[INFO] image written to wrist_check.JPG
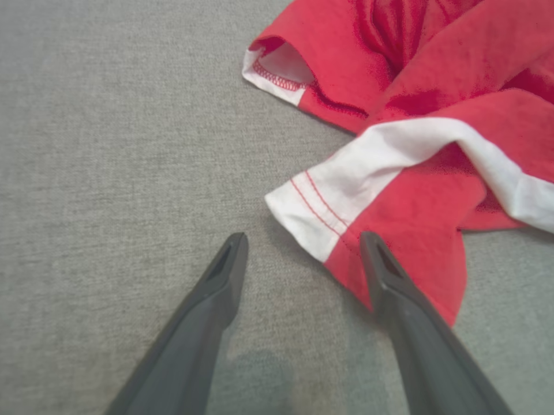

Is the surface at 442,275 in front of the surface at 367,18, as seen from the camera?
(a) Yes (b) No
a
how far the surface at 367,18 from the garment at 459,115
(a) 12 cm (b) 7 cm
a
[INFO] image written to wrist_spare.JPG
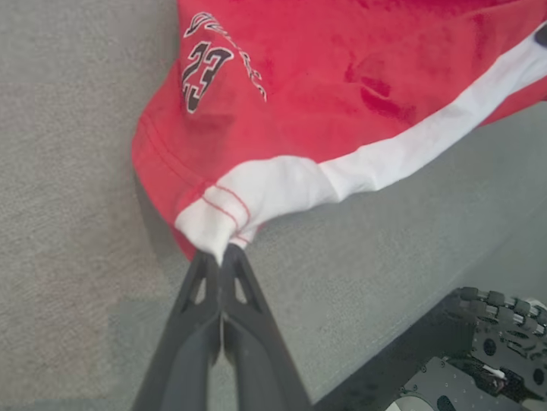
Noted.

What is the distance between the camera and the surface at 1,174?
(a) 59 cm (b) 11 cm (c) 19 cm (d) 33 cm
c
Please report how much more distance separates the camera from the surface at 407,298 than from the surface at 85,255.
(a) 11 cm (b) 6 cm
a
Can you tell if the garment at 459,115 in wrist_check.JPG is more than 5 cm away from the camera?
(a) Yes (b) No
a
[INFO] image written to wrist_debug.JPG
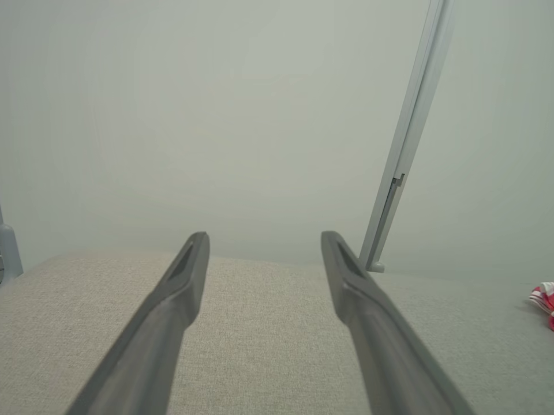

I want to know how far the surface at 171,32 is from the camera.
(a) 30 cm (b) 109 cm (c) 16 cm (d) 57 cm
d
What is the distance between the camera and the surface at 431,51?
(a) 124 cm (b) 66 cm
b
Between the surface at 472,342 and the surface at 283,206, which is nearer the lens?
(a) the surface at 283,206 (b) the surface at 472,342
b
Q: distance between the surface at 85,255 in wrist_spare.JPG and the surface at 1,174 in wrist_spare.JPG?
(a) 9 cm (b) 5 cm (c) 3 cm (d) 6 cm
d
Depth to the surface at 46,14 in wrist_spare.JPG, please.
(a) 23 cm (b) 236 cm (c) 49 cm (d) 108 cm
a
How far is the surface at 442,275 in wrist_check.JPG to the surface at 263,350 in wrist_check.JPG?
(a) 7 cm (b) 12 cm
a
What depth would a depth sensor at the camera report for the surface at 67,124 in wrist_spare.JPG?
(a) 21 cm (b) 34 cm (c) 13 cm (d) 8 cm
a
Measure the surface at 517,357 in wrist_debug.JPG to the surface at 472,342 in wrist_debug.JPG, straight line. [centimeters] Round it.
5 cm.
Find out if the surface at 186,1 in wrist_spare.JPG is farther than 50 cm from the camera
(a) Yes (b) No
b
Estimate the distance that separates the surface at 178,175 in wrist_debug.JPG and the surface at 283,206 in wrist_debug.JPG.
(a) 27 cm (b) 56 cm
a
